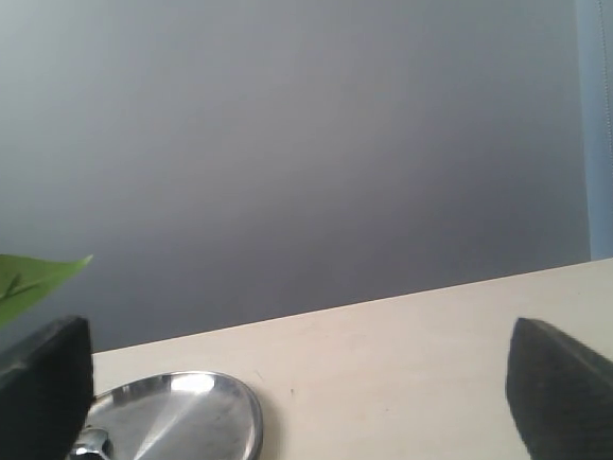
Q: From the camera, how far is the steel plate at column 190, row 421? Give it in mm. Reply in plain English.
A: The steel plate at column 190, row 421 lies at roughly 534 millimetres from the camera.
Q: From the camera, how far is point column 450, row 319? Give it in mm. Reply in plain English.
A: Point column 450, row 319 lies at roughly 626 millimetres from the camera.
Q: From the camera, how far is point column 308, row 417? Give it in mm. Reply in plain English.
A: Point column 308, row 417 lies at roughly 507 millimetres from the camera.
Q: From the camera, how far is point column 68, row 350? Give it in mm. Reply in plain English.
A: Point column 68, row 350 lies at roughly 107 millimetres from the camera.
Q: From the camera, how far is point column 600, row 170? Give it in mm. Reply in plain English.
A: Point column 600, row 170 lies at roughly 926 millimetres from the camera.
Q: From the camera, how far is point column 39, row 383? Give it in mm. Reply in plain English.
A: Point column 39, row 383 lies at roughly 98 millimetres from the camera.
